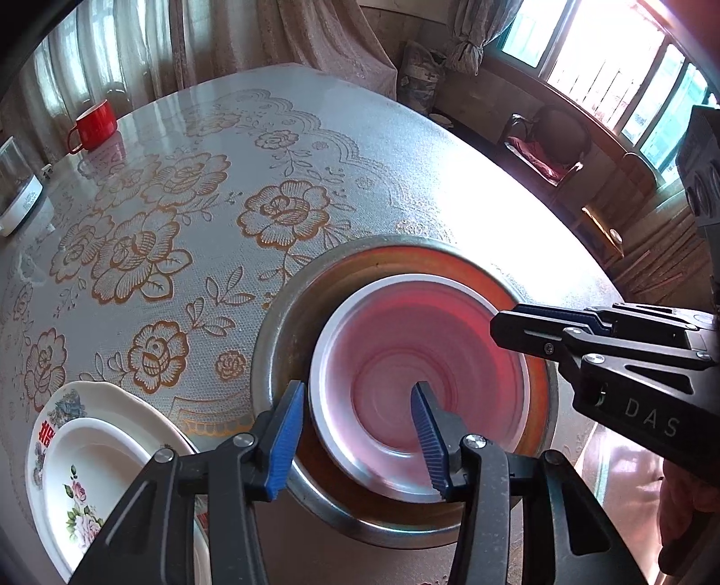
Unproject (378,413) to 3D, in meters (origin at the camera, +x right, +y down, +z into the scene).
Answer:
(0.012, 0.056, 0.148)

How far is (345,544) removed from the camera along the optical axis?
0.419ft

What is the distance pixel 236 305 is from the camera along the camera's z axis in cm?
18.9

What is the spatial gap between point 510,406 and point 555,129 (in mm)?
2207

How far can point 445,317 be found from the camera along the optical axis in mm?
151

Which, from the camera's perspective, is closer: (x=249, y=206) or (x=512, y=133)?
(x=249, y=206)

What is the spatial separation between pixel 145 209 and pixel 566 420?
18.54 inches

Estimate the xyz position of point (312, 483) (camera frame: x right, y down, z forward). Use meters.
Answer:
(-0.019, 0.072, 0.101)

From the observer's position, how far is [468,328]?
0.148m

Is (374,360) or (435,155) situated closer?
(374,360)

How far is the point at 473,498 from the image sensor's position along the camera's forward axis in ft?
0.173

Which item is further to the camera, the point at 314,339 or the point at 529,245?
the point at 529,245

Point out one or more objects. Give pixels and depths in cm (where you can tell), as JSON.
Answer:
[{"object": "flowered table", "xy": [315, 149], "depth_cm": 29.2}, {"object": "red mug", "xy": [95, 124]}, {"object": "steel basin", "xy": [279, 360], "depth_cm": 12.6}, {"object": "pink bowl", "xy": [382, 375], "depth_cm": 15.6}]

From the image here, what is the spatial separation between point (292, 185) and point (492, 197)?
245 millimetres

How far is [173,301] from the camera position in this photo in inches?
7.17

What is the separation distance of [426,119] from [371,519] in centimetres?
53.3

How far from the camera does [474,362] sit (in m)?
0.148

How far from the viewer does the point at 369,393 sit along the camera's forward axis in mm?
151
